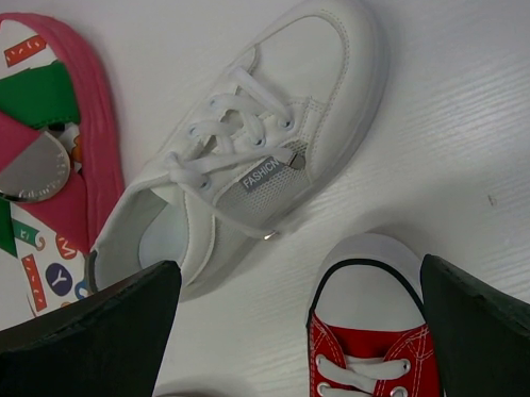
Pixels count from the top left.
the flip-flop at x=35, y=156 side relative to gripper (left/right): Left.
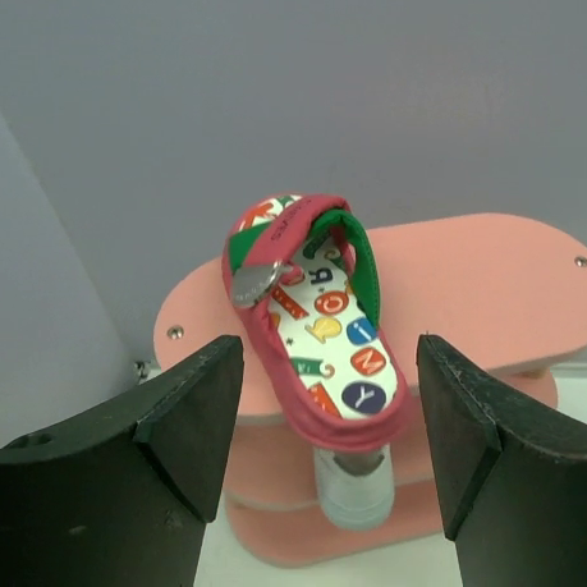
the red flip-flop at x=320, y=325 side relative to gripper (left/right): Left.
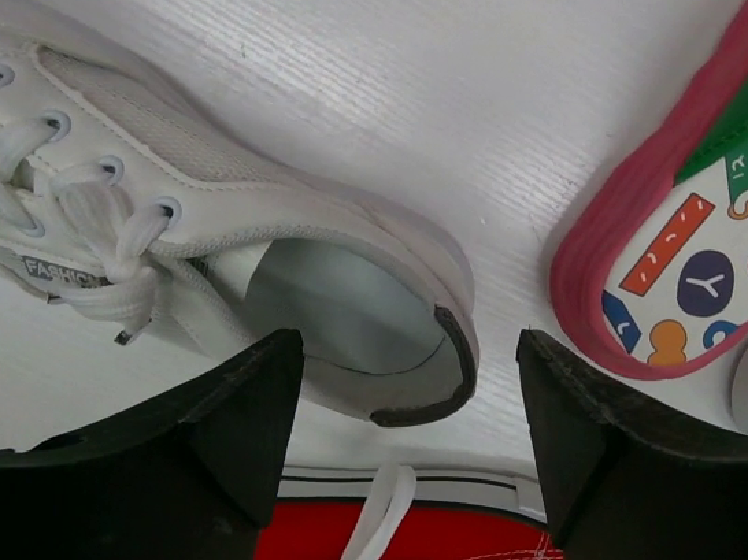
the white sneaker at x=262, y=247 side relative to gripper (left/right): Left.
